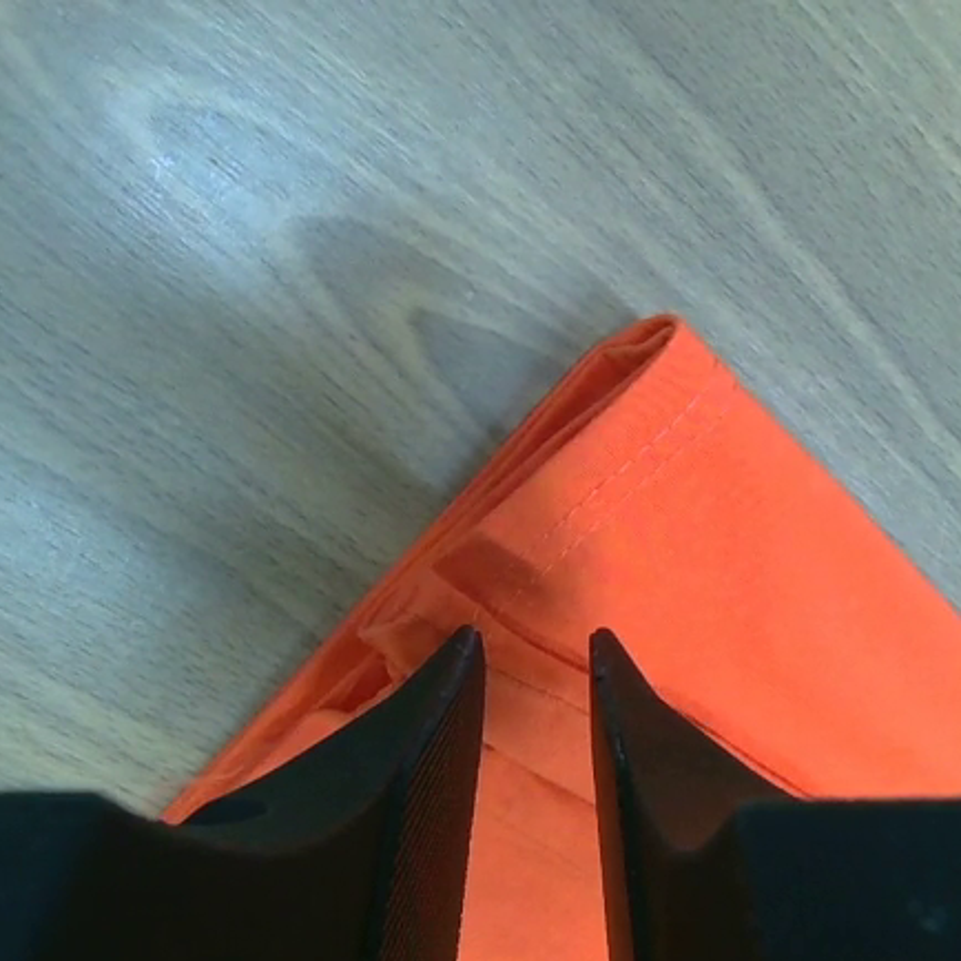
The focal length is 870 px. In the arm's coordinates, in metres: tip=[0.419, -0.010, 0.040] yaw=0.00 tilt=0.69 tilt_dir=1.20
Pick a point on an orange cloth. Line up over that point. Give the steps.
Orange cloth: pixel (647, 508)
Going straight down, the gripper lands at: (516, 630)
Offset right in the image: about 0.024 m
Offset up in the image: about 0.023 m
Image right, in the arm's axes = (cos(yaw), sin(yaw)) = (cos(0.00), sin(0.00)) = (1.000, 0.000)
Image up, in the arm's axes = (-sin(yaw), cos(yaw)) = (0.000, 1.000)
Move = offset right * image right + offset up * image up = 0.024 * (1.000, 0.000) + 0.023 * (0.000, 1.000) = (0.024, 0.023) m
Target = tip + move = (0.419, -0.010) + (0.024, 0.023) = (0.443, 0.013) m
Length of the move = sqrt(0.024^2 + 0.023^2) = 0.033 m
Already lined up (within 0.02 m)? 0.033 >= 0.02, so no
